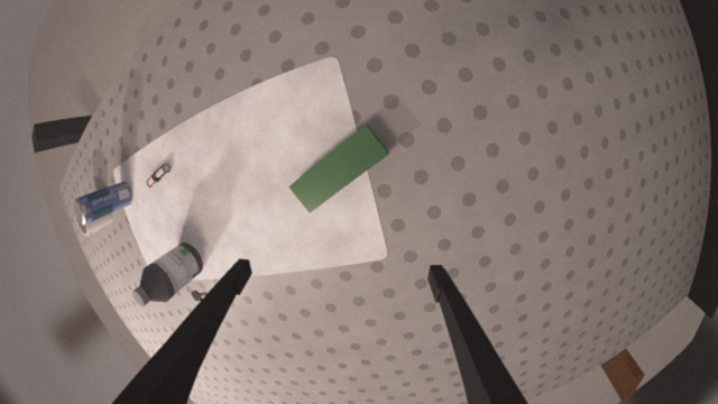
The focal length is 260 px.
From the fingertips, how far forward (along the gripper axis) is the bottle (mm)?
The forward distance from the fingertips along the gripper's axis to the bottle is 160 millimeters.
How far across, left or right, is the bottle from the jaws (mm)?
Seen from the wrist camera, the bottle is offset from the fingertips by 296 millimeters left.
How do I reposition the tool tip sideways and up or down so it's aimed at point (368,311) (mm)?
Pointing the fingers straight at point (368,311) calls for a shift of 23 millimeters right and 226 millimeters down.
